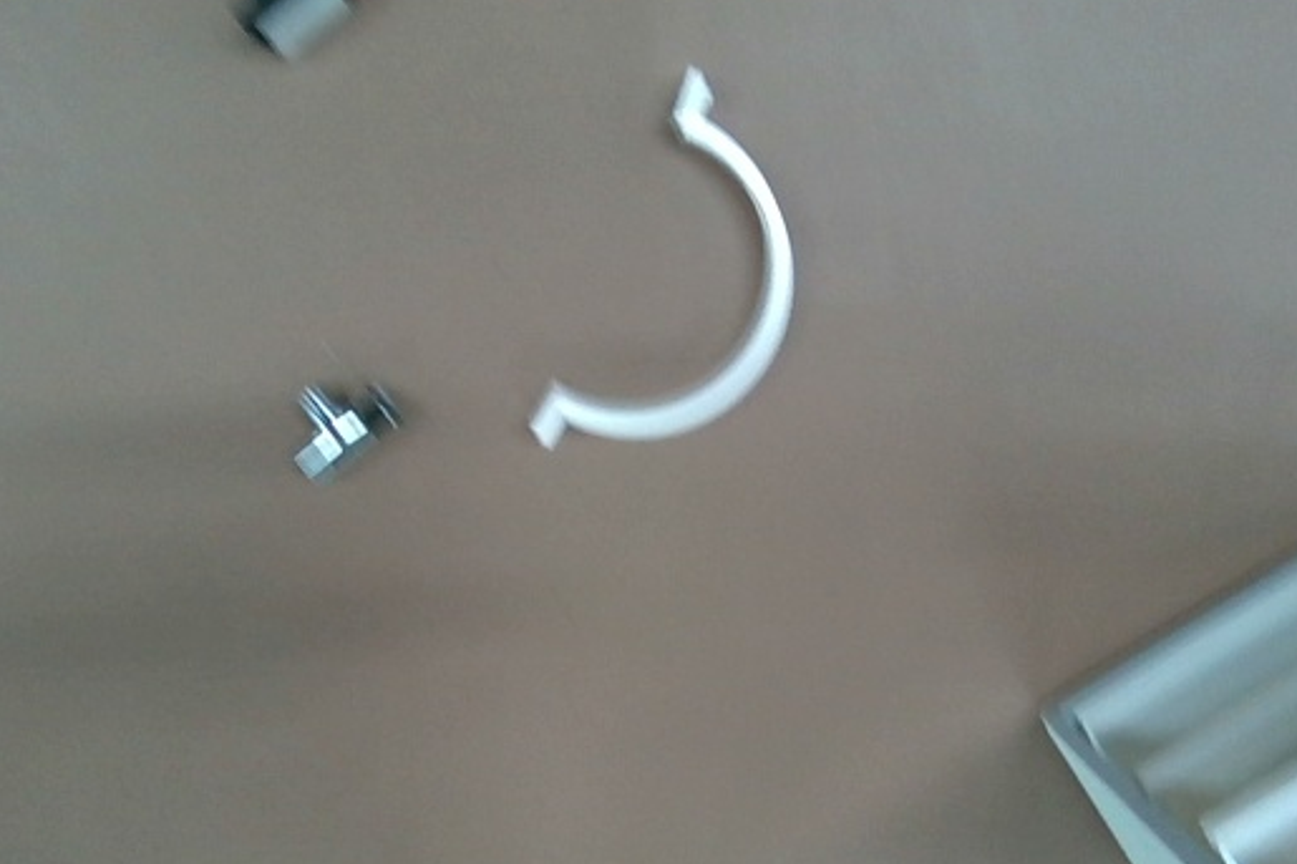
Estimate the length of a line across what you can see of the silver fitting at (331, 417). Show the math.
True span ≈ 4.2 cm
Edge pixels: (309, 389), (361, 454)
Span in the image = √((361 − 309)² + (454 − 389)²) = 83 px
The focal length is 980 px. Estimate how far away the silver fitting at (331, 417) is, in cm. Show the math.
Distance from the camera = focal length × true span / span in the image = 980 × 4.2 / 83 = 49.6 cm
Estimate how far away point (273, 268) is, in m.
0.49
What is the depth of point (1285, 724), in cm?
51.7
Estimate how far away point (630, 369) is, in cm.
52.4
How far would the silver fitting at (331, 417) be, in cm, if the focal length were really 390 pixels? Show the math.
Distance from the camera = focal length × true span / span in the image = 390 × 4.2 / 83 = 19.7 cm
